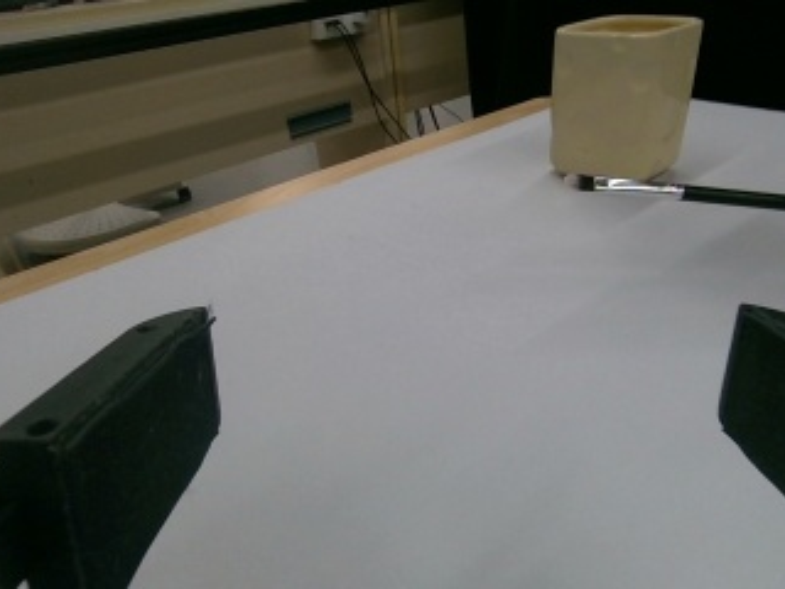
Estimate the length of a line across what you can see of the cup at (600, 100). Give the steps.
True size ≈ 9.7 cm
Edges: (550, 98), (687, 106)
Apparent size = √((687 − 550)² + (106 − 98)²) = 137 px
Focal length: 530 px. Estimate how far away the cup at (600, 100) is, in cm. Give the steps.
Depth = focal length × true size ÷ apparent size = 530 × 9.7 ÷ 137 = 37.5 cm
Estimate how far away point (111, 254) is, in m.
0.444
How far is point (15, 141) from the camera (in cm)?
114.3
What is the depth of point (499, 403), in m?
0.232
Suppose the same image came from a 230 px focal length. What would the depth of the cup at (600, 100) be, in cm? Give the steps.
Depth = focal length × true size ÷ apparent size = 230 × 9.7 ÷ 137 = 16.3 cm
